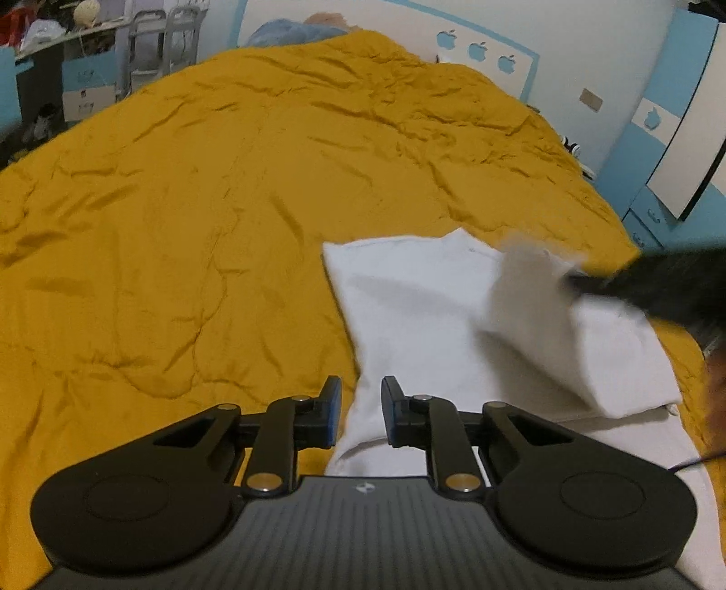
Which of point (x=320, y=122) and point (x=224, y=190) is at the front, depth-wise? point (x=224, y=190)
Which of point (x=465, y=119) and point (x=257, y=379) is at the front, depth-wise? point (x=257, y=379)
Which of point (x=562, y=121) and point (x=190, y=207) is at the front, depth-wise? point (x=190, y=207)
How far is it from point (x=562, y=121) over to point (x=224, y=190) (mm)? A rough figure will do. 1978
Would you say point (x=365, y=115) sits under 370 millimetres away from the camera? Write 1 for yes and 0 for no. 0
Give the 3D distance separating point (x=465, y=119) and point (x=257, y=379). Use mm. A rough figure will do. 1105
